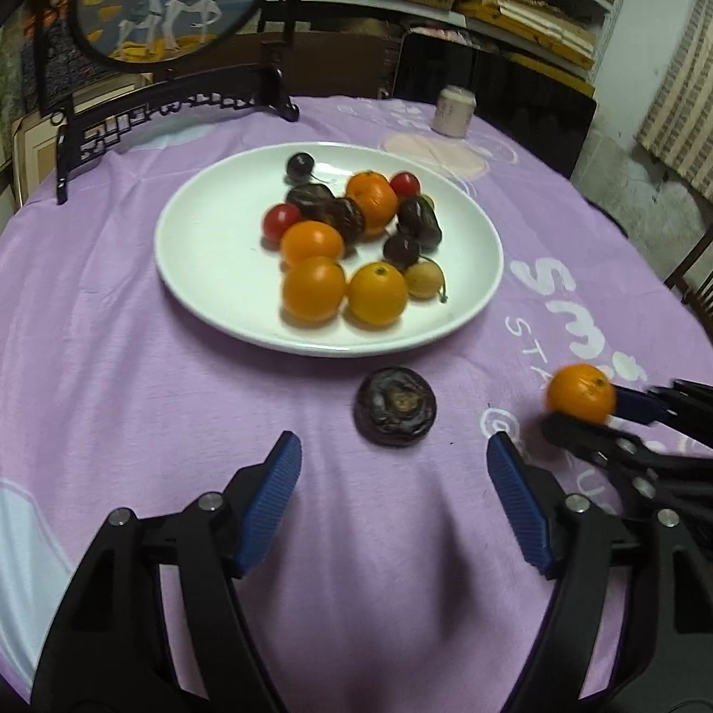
(1) Can I get the width of the dark wrinkled fruit? Answer in a sentence.
Solution: The width across the dark wrinkled fruit works out to 4.1 centimetres.
(2) How far away from the viewer does the white plate sit? Answer in a sentence.
Solution: The image puts the white plate at a depth of 18.9 centimetres.
(3) how far is it the small pale jar at pixel column 453, row 112 to the white plate at pixel column 201, row 273
Answer in a sentence.
Solution: distance from the small pale jar to the white plate is roughly 49.5 centimetres
